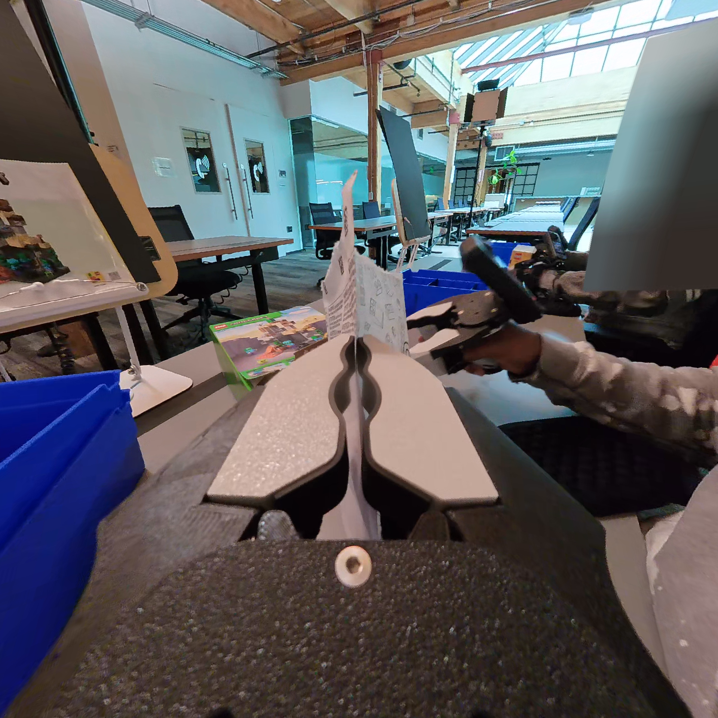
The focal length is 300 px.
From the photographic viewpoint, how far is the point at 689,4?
275.9cm

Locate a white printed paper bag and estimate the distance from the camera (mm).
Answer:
(365, 295), 135 mm

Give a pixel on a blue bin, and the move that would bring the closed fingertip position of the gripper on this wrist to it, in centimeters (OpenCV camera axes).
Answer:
(58, 447), offset (-22.2, 7.5, 8.0)

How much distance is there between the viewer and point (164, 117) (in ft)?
13.162

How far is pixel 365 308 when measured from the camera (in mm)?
134

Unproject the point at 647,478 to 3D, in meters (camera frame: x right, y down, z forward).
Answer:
(0.294, 0.122, 0.307)

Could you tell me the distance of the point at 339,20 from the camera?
4.450 meters

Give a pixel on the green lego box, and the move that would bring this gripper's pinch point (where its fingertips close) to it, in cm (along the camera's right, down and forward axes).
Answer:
[272, 341], offset (-13.1, -1.7, 31.4)

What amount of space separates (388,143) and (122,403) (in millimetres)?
1156

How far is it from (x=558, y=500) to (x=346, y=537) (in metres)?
0.257

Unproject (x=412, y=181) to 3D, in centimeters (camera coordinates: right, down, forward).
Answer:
(21.6, -71.9, 122.1)

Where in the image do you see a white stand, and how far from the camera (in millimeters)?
[155, 384], 523 millimeters

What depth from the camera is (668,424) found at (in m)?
0.335

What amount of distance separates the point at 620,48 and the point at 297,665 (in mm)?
7970

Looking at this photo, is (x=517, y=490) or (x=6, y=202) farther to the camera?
(x=6, y=202)

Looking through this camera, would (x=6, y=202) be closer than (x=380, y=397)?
No

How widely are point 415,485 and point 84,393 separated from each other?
380 mm

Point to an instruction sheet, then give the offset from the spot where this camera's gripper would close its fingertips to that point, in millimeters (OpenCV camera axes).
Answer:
(50, 233), offset (-403, -156, 251)

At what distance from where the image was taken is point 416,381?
0.097 metres

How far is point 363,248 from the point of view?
4050 millimetres

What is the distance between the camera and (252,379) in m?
0.357

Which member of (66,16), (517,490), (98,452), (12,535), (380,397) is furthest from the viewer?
(66,16)
